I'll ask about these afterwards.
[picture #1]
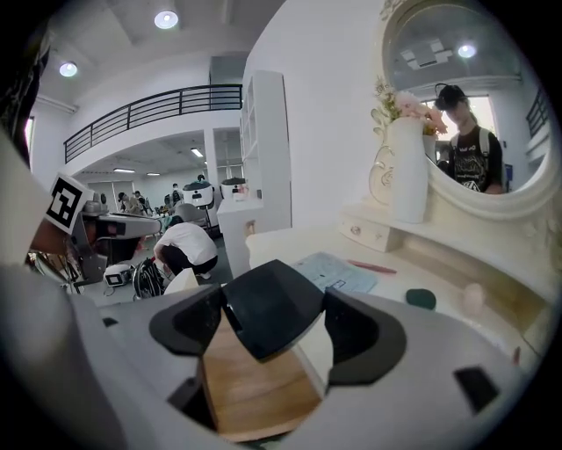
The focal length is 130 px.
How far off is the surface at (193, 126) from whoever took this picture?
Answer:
Approximately 220.1 centimeters.
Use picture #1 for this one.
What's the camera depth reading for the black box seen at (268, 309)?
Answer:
Approximately 9.3 centimeters.
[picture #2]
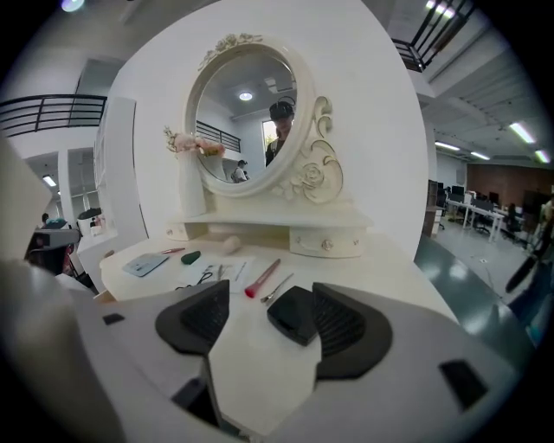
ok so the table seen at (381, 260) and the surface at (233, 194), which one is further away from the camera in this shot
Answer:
The surface at (233, 194).
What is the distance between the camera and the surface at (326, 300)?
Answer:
Approximately 7.1 centimeters.
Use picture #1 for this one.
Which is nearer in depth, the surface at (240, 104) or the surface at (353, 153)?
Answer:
The surface at (353, 153).
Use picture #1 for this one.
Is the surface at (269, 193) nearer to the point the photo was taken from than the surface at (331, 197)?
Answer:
No.
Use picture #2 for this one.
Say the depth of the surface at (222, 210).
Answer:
Approximately 48.7 centimeters.
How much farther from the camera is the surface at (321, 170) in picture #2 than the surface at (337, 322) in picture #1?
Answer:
25.1 centimeters.
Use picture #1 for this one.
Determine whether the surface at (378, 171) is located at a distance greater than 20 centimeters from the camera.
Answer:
Yes.
